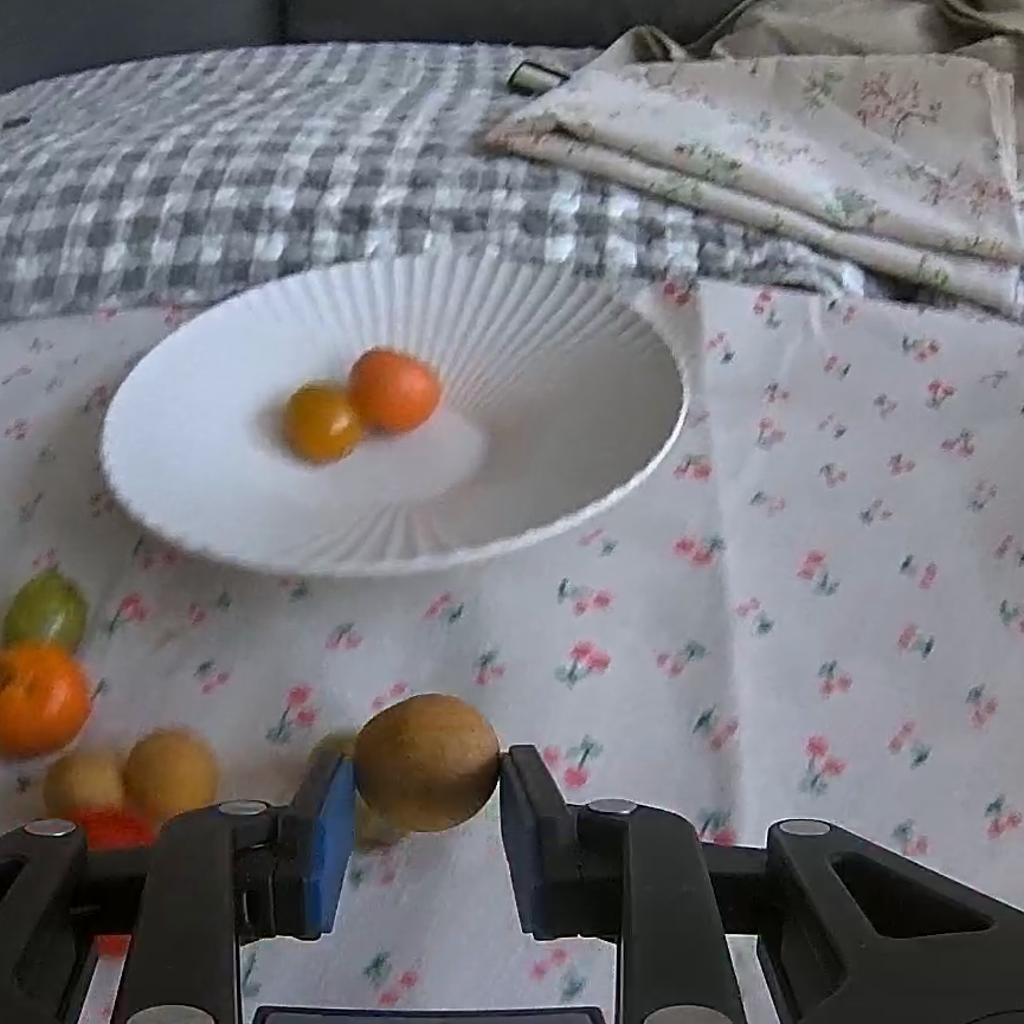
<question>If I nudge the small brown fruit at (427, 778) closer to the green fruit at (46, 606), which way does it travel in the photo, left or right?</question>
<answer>left</answer>
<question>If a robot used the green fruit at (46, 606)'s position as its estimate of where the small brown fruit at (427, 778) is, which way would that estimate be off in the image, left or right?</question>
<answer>left</answer>
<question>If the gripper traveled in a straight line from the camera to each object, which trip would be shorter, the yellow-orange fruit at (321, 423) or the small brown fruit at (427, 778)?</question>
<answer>the small brown fruit</answer>
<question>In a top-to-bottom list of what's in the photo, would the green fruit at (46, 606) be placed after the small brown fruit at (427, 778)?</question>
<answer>no</answer>
